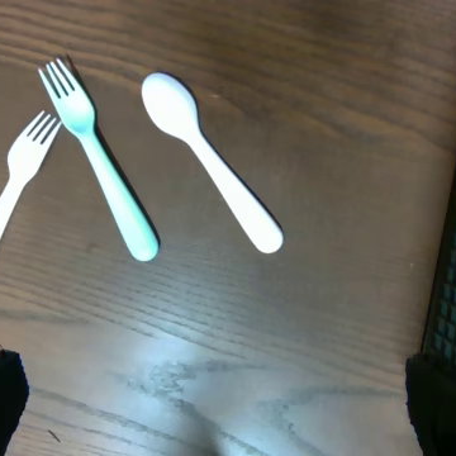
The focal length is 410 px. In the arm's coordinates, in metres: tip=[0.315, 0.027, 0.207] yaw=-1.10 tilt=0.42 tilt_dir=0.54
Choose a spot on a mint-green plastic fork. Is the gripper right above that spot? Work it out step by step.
Mint-green plastic fork: pixel (100, 160)
Where the gripper would land: (217, 261)
Gap right in the picture: about -0.089 m
Gap up in the picture: about 0.076 m
Picture right, in the arm's axes = (cos(yaw), sin(yaw)) = (cos(-1.10), sin(-1.10)) = (0.454, -0.891)
Picture up, in the arm's axes = (-sin(yaw), cos(yaw)) = (0.891, 0.454)
Move = gap right * picture right + gap up * picture up = -0.089 * (0.454, -0.891) + 0.076 * (0.891, 0.454) = (0.027, 0.114) m
Target = tip + move = (0.315, 0.027) + (0.027, 0.114) = (0.342, 0.141) m
Distance to move = sqrt(0.027^2 + 0.114^2) = 0.117 m
Lined up (within 0.02 m)? 0.117 >= 0.02, so no
